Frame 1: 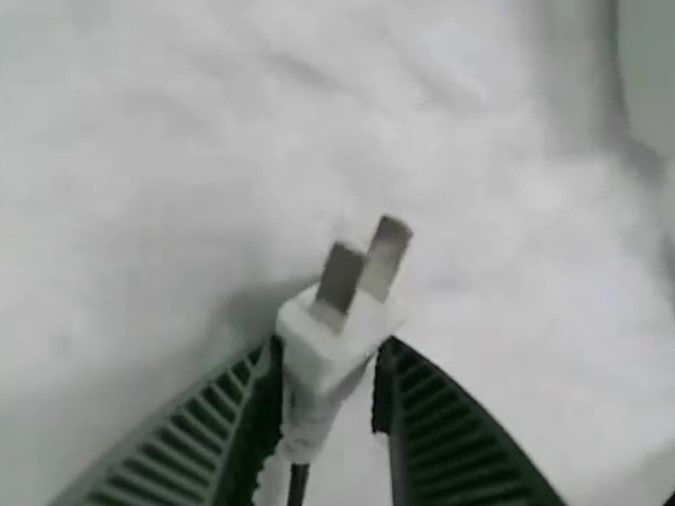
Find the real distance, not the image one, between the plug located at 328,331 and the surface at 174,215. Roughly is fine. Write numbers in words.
Thirty-one millimetres
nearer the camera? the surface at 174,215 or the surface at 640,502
The surface at 174,215
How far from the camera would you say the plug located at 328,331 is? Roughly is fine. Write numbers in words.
One hundred five millimetres
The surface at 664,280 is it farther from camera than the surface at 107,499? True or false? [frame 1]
True
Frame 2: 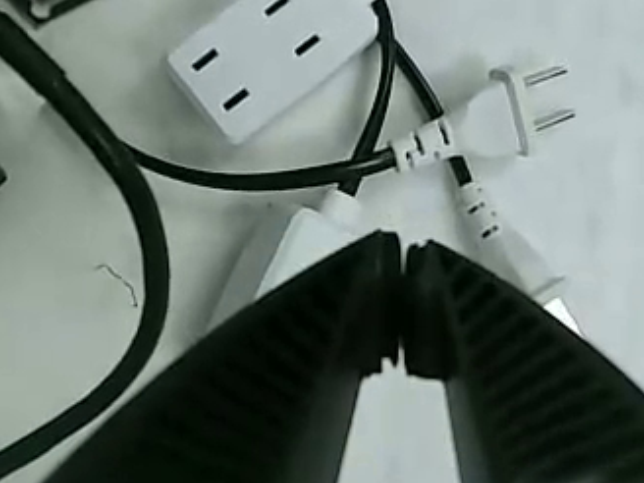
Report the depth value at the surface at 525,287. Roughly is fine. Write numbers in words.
Two hundred fourteen millimetres
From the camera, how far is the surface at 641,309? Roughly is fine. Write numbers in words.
Two hundred thirty-two millimetres
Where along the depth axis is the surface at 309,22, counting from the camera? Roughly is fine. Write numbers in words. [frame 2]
Two hundred twelve millimetres
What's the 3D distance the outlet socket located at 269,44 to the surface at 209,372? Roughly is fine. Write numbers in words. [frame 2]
One hundred twenty-two millimetres
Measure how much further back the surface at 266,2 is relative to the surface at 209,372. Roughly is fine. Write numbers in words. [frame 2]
One hundred four millimetres
